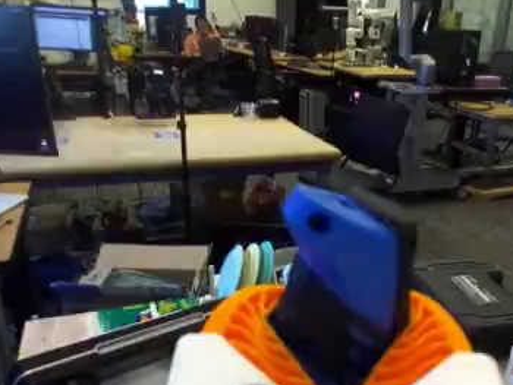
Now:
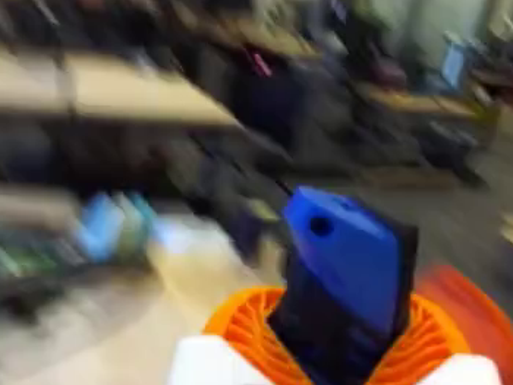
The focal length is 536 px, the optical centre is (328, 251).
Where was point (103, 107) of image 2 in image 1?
[220, 160]
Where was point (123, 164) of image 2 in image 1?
[242, 210]
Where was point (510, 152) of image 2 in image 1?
out of view
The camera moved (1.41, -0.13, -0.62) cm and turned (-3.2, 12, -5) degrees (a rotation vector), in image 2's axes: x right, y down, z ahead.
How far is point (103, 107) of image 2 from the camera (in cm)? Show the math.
In image 1: (220, 160)
Lens distortion: small
With the camera's turn undone = (220, 160) rotated by (3.2, -12, 5) degrees = (105, 107)
Parallax in x = 105 - 103 = 2 px, too small to triangulate
Estimated depth ≈ 206.1 cm
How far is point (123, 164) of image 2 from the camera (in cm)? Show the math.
In image 1: (242, 210)
Lens distortion: small
With the camera's turn undone = (242, 210) rotated by (3.2, -12, 5) degrees = (126, 163)
Parallax in x = 126 - 123 = 3 px, too small to triangulate
Estimated depth ≈ 250.3 cm
